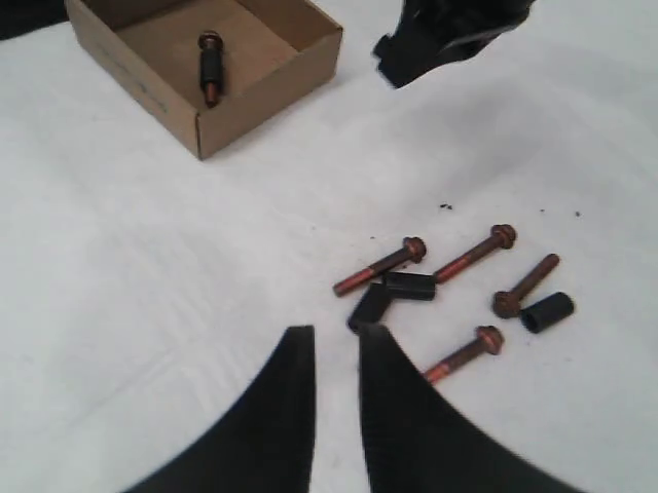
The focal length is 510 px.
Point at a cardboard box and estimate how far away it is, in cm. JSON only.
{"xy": [282, 43], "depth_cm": 45.3}
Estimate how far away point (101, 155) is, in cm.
36.9
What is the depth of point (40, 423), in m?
0.279
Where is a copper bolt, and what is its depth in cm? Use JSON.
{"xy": [489, 339], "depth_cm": 32.7}
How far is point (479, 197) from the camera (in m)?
0.405
